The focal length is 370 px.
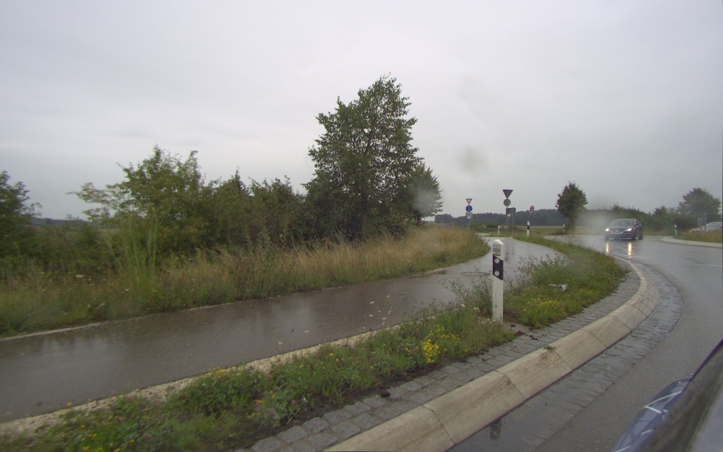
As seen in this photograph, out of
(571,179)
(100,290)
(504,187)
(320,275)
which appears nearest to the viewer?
(100,290)

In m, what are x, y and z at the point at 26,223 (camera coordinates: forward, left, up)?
(8.64, 7.63, -0.04)

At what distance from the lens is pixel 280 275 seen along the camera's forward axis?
6.76 m

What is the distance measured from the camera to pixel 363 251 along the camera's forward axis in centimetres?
979

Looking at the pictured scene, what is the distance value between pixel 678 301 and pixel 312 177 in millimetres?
11575

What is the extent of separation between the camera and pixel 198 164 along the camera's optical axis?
38.7 feet

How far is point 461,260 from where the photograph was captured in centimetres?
1067

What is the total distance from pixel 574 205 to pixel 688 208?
12.0 metres

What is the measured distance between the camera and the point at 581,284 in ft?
22.5

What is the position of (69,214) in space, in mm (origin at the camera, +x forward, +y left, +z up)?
(8463, 6491, 148)

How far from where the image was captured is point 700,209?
1642 inches

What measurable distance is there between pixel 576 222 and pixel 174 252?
4685cm

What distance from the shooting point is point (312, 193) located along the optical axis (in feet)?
44.0

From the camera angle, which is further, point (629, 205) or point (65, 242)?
point (629, 205)

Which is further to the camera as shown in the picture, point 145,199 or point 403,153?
point 403,153

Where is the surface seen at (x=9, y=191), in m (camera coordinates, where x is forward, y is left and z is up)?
(7.98, 7.42, 0.63)

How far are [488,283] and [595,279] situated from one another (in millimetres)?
1893

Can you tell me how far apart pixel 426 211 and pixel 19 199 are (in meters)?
28.3

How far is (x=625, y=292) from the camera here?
6.71 m

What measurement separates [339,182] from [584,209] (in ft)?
135

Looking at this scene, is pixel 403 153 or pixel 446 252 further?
pixel 403 153

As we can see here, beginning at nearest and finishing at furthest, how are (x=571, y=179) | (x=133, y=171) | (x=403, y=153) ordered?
(x=133, y=171), (x=403, y=153), (x=571, y=179)

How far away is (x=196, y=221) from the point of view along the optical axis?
988 cm
